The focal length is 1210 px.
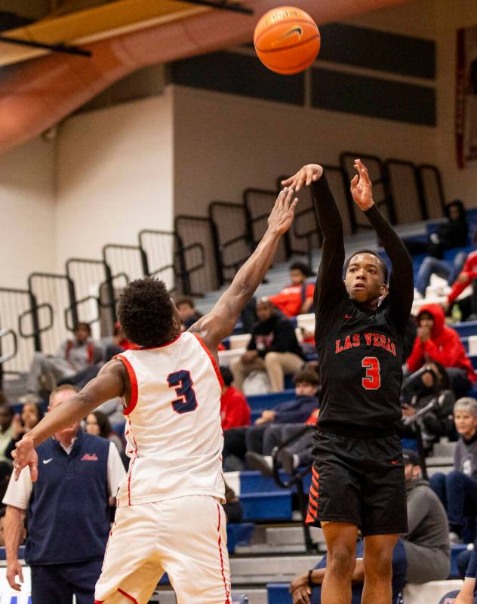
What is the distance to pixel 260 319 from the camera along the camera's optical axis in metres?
13.2

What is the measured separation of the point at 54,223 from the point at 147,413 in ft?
51.1

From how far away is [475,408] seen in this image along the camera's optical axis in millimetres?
9141

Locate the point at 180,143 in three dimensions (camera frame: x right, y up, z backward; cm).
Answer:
(-90, 243, -1852)

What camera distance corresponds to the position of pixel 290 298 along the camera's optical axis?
15.1 metres

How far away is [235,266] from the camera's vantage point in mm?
18969

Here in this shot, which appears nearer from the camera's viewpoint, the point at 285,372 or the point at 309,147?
the point at 285,372

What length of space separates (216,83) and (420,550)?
41.1 feet

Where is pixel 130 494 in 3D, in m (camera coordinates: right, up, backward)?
(-0.41, -0.73, -4.61)

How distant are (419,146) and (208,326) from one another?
16.5 m

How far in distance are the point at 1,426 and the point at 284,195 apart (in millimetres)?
8233

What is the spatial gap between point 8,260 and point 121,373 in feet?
48.7

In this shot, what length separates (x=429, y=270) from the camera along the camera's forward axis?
14.6 m

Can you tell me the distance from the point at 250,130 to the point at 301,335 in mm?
5966

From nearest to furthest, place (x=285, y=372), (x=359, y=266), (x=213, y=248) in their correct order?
(x=359, y=266) < (x=285, y=372) < (x=213, y=248)

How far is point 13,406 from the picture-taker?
1533 cm

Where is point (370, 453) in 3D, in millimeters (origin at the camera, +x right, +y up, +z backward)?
(559, -642, -5129)

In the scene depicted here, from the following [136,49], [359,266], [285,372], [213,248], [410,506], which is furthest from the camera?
[213,248]

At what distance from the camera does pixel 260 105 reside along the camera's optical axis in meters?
19.5

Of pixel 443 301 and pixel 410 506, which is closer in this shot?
pixel 410 506

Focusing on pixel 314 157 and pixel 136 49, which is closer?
pixel 136 49

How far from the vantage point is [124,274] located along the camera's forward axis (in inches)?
653

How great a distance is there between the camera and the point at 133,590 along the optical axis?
456 centimetres
